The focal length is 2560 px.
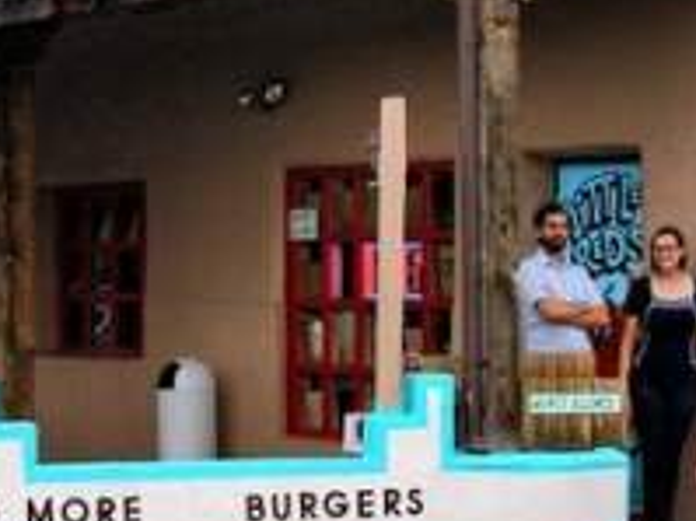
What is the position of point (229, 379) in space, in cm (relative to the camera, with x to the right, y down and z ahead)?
(-72, 72, 1547)

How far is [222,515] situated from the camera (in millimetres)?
10662

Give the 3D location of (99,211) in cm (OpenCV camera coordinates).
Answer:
(-164, -32, 1686)

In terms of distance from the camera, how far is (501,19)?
11176 mm

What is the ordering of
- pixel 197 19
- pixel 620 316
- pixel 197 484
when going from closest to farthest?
pixel 197 484 < pixel 620 316 < pixel 197 19

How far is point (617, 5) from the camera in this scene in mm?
13059

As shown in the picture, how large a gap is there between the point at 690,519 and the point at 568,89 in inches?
90.0

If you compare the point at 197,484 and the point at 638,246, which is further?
the point at 638,246

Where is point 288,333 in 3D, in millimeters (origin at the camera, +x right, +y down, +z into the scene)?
(-348, 429, 15051)

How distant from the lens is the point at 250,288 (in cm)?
1533

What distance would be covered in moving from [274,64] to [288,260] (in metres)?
1.16

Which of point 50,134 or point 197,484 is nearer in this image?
point 197,484

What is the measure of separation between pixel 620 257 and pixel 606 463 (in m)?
2.39

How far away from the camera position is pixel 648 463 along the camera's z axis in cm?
1243

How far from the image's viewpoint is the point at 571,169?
13591mm

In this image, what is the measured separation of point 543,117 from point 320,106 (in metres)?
1.79

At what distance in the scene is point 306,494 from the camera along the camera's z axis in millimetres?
10742

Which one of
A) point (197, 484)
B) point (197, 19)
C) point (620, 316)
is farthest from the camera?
point (197, 19)

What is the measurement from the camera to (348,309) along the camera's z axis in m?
14.8

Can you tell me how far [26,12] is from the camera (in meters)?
12.9

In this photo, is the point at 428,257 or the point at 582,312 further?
the point at 428,257

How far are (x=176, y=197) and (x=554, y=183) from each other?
310 cm

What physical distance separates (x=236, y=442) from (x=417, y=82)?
2661mm
